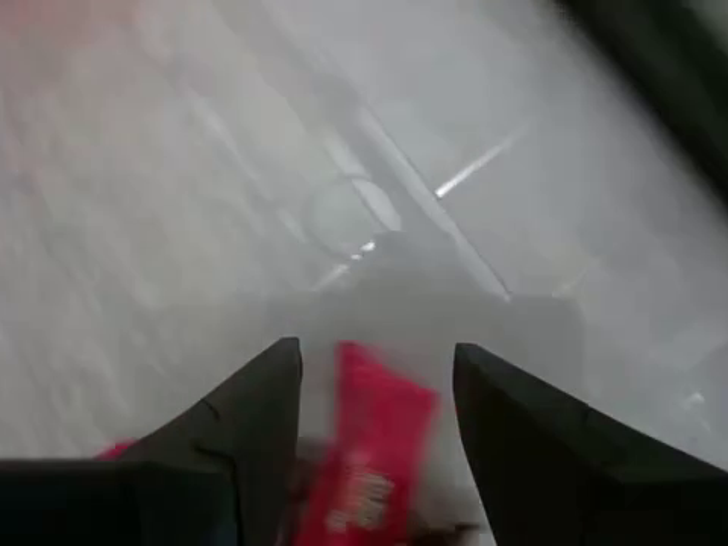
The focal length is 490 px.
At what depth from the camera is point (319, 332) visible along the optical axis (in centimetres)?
16.6

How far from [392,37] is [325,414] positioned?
0.423 feet

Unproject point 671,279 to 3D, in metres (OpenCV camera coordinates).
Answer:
(0.095, 0.002, 0.158)

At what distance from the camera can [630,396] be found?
159 mm

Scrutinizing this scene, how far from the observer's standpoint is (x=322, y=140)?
0.544ft

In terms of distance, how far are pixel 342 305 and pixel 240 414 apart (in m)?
0.10

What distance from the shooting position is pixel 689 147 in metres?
0.16

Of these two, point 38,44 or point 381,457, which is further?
point 38,44

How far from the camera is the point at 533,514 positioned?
0.07m

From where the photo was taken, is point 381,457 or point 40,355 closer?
point 381,457

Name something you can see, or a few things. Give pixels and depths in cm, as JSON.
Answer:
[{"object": "red bar", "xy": [370, 440], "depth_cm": 15.2}]

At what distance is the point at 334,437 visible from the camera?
0.16m

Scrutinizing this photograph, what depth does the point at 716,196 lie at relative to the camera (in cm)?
15.6

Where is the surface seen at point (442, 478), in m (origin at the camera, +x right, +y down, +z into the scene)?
(0.026, 0.068, 0.163)

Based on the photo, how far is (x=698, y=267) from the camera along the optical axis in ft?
0.52

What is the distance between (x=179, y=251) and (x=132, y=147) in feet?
0.14

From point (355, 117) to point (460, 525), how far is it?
0.458 ft
